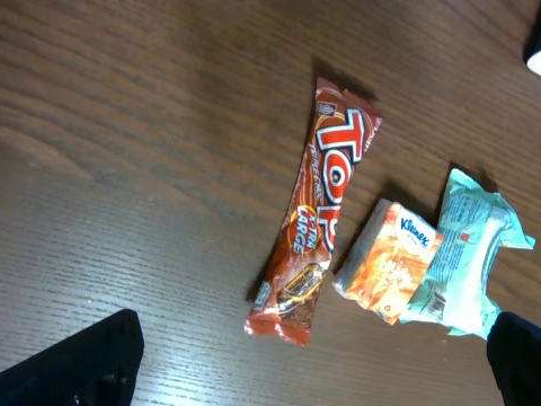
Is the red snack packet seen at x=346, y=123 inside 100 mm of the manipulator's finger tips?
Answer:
nope
